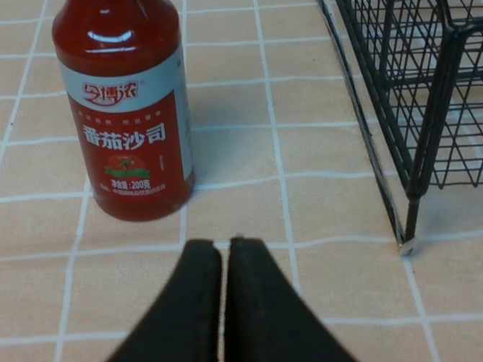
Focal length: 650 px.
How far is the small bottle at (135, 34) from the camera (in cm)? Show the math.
Real span ≈ 4.9 cm
Edge pixels: (55, 45), (179, 28)
Apparent span = √((179 - 55)² + (45 - 28)²) = 125 px
Depth = focal length · real span / apparent span = 650 · 4.9 / 125 = 25.5 cm
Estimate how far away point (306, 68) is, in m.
0.394
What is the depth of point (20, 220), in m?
0.314
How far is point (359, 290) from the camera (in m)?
0.276
